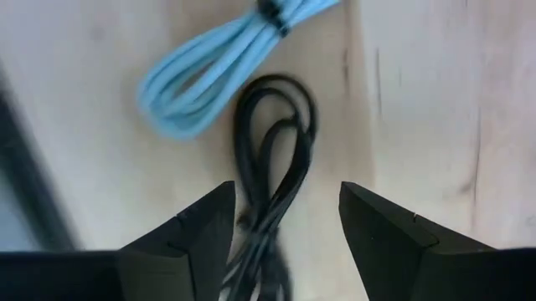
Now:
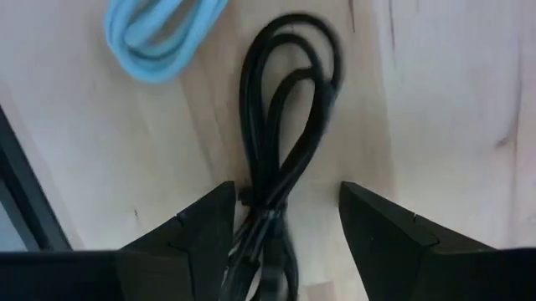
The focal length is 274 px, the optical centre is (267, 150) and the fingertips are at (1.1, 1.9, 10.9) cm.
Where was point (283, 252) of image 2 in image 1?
[279, 271]
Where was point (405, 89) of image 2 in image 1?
[388, 138]
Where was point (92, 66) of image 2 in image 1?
[120, 121]
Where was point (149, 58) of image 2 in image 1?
[176, 118]
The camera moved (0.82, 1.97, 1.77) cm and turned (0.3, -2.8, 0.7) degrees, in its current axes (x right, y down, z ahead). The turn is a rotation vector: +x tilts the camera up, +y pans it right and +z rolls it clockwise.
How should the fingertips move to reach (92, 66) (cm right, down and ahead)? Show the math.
Same point in image 1: (120, 121)
Lens distortion: small
With the camera's turn undone = (120, 121) rotated by (-0.3, 2.8, -0.7) degrees = (137, 125)
Parallax in y = 125 − 66 = 59 px
Pixels from centre = 125 − 150 = -25 px
Depth = (focal length × move down − pixels from centre × move ahead) ÷ parallax = (274 × 1.97 − (-25) × 1.77) ÷ 59 = (539.78 − (-44.25)) ÷ 59 = 584.03 ÷ 59 = 9.9 cm
Right of the camera = (x − centre x) × depth ÷ focal length = (92 − 267) × 9.9 ÷ 274 = -6.3 cm
Down from the camera = (y − centre y) × depth ÷ focal length = (66 − 150) × 9.9 ÷ 274 = -3.0 cm
Offset = (right, down, depth) − fingertips = (-6.3, -3.0, 9.9) − (1.1, 1.9, 10.9) = (-7.4, -4.9, -1.0) cm
Would closing now pinch that exact spot? no
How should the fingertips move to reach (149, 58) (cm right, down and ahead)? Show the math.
Same point in image 1: (176, 118)
Lens distortion: small
With the camera's turn undone = (176, 118) rotated by (-0.3, 2.8, -0.7) degrees = (190, 121)
Parallax in y = 121 − 58 = 63 px
Pixels from centre = 121 − 150 = -29 px
Depth = (focal length × move down − pixels from centre × move ahead) ÷ parallax = (274 × 1.97 − (-29) × 1.77) ÷ 63 = (539.78 − (-51.33)) ÷ 63 = 591.11 ÷ 63 = 9.4 cm
Right of the camera = (x − centre x) × depth ÷ focal length = (149 − 267) × 9.4 ÷ 274 = -4.0 cm
Down from the camera = (y − centre y) × depth ÷ focal length = (58 − 150) × 9.4 ÷ 274 = -3.2 cm
Offset = (right, down, depth) − fingertips = (-4.0, -3.2, 9.4) − (1.1, 1.9, 10.9) = (-5.1, -5.1, -1.5) cm
Would closing now pinch that exact spot? no
